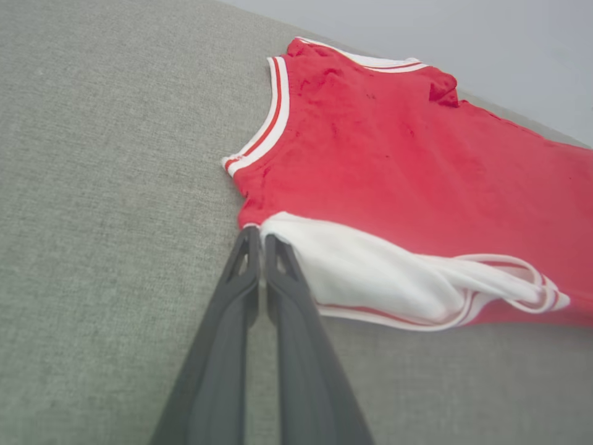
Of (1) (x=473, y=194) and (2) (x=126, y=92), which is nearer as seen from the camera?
(2) (x=126, y=92)

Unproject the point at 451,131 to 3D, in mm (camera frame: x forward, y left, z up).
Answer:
(311, -155, 92)

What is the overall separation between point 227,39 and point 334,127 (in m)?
0.15

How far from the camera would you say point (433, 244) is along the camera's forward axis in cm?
21.5

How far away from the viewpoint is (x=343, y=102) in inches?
10.21

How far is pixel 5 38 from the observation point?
19.1 centimetres

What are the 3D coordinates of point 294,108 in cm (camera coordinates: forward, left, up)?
(24.2, 0.2, 9.3)

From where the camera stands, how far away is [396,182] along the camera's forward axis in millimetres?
232

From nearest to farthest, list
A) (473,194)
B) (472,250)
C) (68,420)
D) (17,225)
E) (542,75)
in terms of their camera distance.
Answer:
(68,420) → (17,225) → (472,250) → (473,194) → (542,75)

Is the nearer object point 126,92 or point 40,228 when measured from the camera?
point 40,228

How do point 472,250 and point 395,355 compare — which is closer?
point 395,355

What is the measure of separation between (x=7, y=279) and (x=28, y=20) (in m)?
0.22

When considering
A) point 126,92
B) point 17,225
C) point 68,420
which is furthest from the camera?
point 126,92

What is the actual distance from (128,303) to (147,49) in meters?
0.21

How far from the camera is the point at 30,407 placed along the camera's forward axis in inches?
4.13

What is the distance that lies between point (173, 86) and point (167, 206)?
0.11 meters

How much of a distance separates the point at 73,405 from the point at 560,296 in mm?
296

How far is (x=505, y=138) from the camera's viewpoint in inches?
13.97

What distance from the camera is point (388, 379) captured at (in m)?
0.16

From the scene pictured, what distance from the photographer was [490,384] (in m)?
0.18

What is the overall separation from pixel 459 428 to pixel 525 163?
288 mm

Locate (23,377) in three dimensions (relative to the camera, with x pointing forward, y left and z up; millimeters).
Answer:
(107, 106, -61)

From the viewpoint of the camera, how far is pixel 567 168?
36.0 cm
